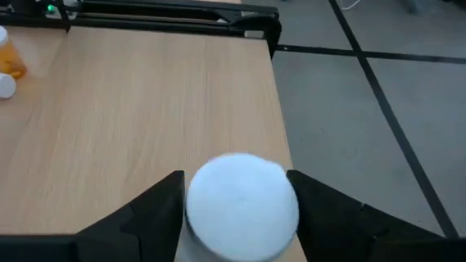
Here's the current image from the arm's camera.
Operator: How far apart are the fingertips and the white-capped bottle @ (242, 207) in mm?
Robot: 23 millimetres
